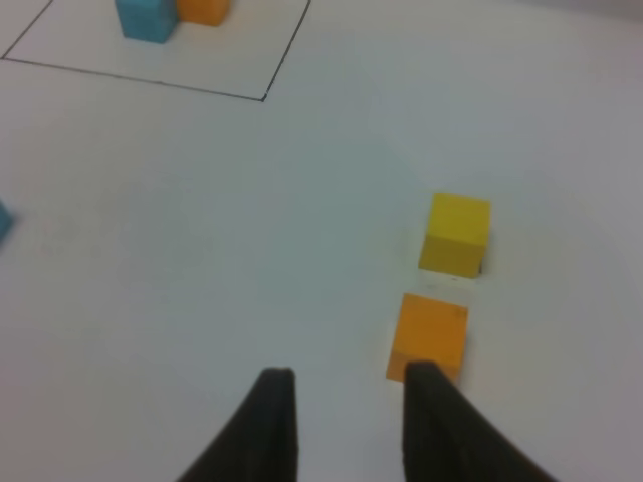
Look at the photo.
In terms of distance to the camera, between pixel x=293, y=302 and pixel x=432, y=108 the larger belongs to pixel x=432, y=108.
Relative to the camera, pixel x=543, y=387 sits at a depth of 377 mm.
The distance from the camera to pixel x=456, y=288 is 424 mm.
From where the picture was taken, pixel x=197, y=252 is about 443 mm away.
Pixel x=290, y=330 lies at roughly 401 mm from the camera.
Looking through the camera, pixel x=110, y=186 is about 486 mm away.
